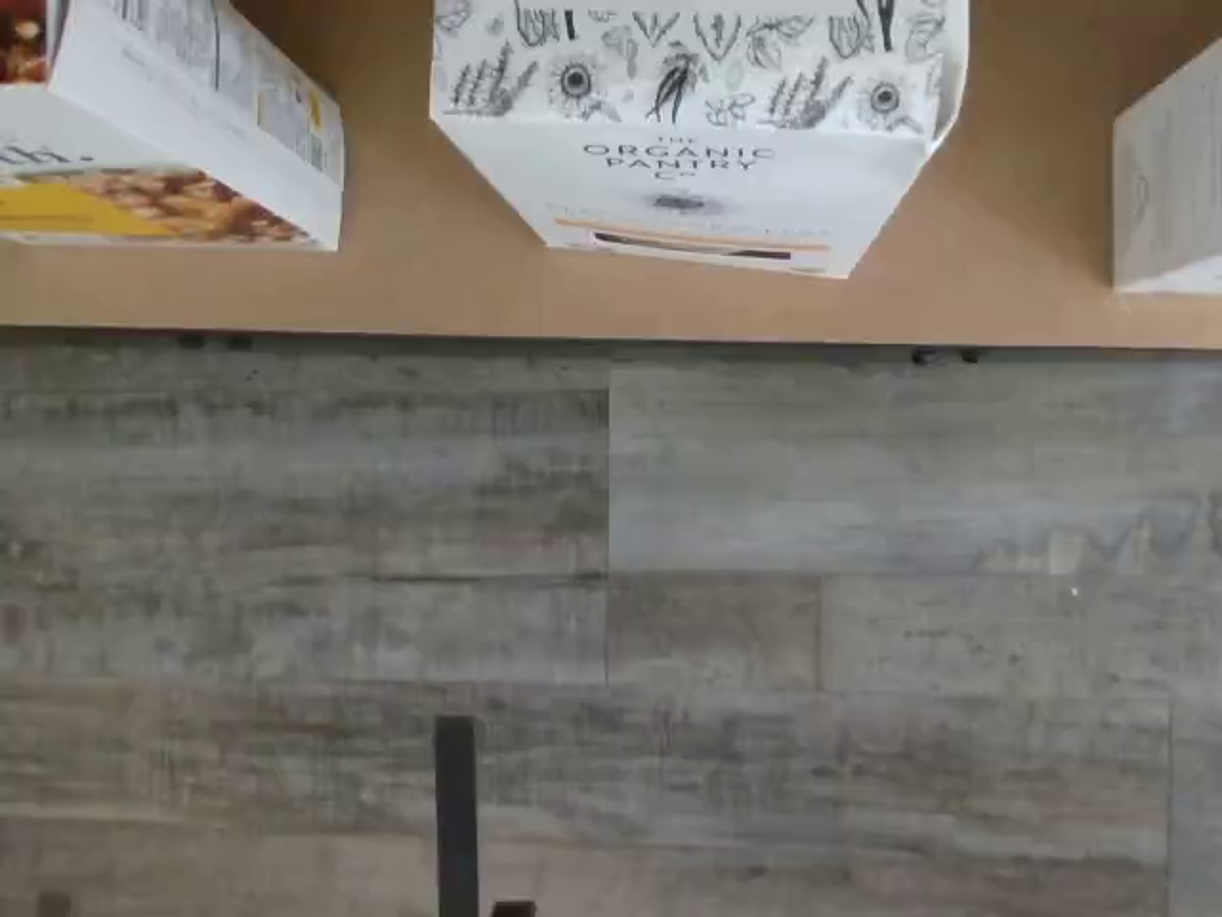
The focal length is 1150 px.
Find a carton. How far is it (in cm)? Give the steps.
Position in the image: (1169, 138)
Endpoints: (1167, 81), (1167, 291)
Span in pixels = 291 − 81 = 210 px
Real span ≈ 6.9 cm
Distance = focal length × real span / span in pixels = 1150 × 6.9 / 210 = 37.8 cm
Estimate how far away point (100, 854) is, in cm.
55.1
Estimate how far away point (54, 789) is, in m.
0.553
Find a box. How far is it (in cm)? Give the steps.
Position in the image: (760, 138)
Endpoints: (451, 138), (944, 138)
Span in pixels = 944 − 451 = 493 px
Real span ≈ 12.0 cm
Distance = focal length × real span / span in pixels = 1150 × 12.0 / 493 = 28.0 cm
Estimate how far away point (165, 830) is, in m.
0.548
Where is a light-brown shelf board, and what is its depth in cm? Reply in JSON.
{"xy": [995, 256], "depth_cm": 44.0}
